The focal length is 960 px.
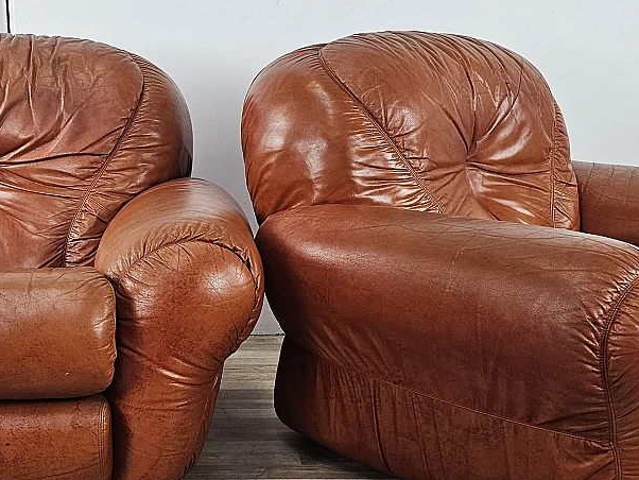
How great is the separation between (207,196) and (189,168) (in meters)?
0.43

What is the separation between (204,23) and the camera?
325 centimetres

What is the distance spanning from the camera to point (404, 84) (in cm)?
246

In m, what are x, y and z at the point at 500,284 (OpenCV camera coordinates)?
(0.33, 0.08, 1.80)

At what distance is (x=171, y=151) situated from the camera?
2.54 metres

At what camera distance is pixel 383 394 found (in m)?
2.05

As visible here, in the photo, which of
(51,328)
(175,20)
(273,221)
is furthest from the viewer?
(175,20)

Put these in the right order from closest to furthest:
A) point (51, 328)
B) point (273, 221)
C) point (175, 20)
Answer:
point (51, 328)
point (273, 221)
point (175, 20)

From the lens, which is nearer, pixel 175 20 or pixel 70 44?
pixel 70 44

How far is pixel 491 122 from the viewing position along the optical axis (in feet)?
8.60

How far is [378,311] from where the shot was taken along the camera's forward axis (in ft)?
6.41

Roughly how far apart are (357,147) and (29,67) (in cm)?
90

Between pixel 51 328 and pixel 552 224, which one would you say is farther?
pixel 552 224

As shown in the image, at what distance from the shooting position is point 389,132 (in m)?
2.39

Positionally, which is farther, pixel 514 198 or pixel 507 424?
pixel 514 198

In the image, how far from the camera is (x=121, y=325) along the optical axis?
1834mm

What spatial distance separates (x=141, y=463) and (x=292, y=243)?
59 cm

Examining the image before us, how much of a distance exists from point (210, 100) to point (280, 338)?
2.80ft

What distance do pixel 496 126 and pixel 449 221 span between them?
0.65 metres

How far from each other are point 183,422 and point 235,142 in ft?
5.23

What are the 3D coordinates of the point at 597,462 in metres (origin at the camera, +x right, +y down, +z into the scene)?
(0.51, 0.41, 1.80)

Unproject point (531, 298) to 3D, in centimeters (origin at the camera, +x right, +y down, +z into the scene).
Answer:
(38, 11, 176)

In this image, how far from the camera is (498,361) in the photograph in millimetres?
1810
